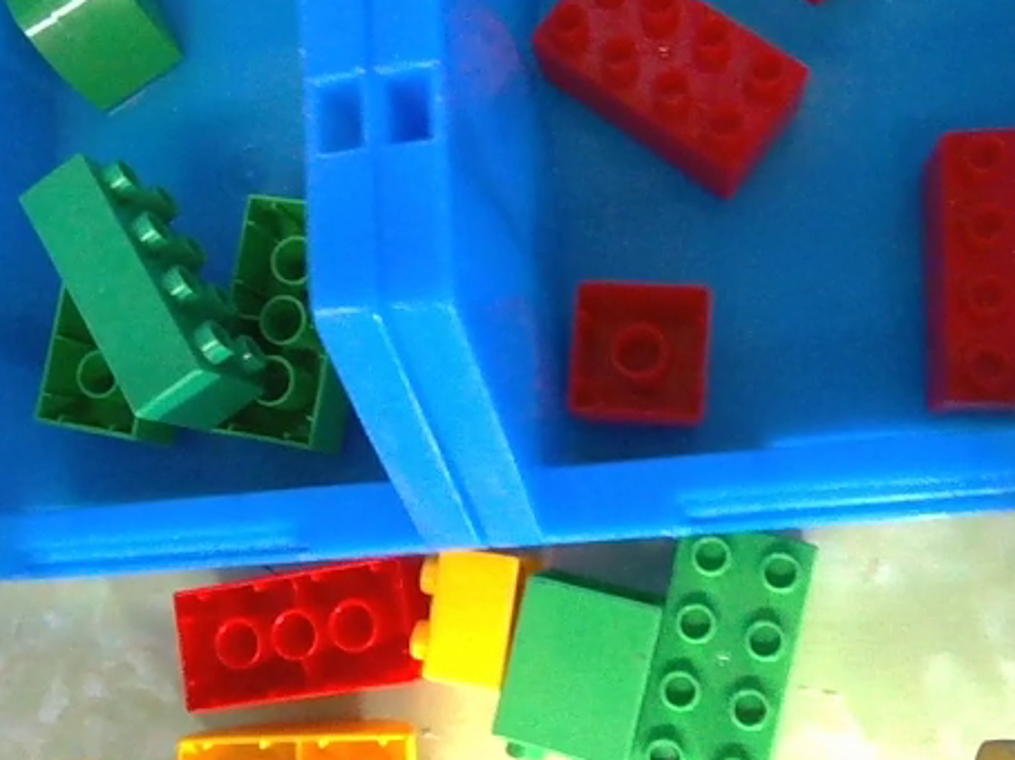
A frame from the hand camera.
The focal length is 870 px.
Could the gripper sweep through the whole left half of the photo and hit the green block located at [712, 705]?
no
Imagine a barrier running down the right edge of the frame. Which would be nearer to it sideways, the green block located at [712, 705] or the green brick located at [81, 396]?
the green block
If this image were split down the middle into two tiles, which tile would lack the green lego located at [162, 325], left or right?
right
